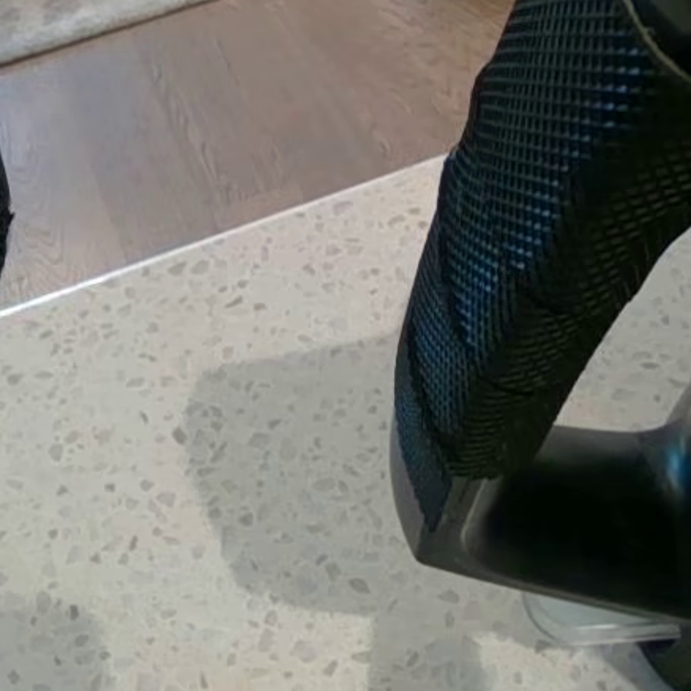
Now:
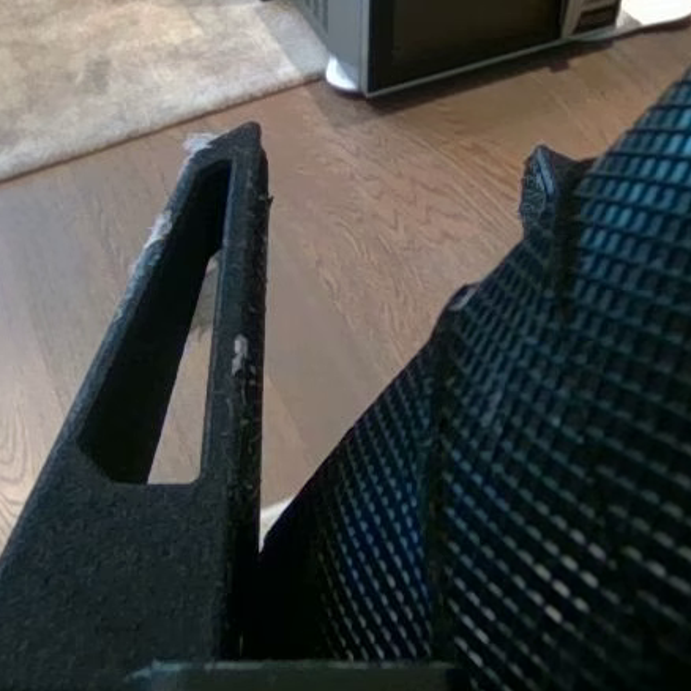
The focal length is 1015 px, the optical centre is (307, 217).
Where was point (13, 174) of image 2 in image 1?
[75, 39]
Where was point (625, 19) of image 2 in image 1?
out of view
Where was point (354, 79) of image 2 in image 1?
out of view
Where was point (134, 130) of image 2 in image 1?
out of view
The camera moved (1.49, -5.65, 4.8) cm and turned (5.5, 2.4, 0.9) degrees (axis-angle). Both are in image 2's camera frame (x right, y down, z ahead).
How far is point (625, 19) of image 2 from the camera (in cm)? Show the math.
In image 1: out of view, so can't triangulate
Depth ~ 172.7 cm
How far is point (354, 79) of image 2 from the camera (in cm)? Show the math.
In image 1: out of view, so can't triangulate
Depth ~ 165.3 cm
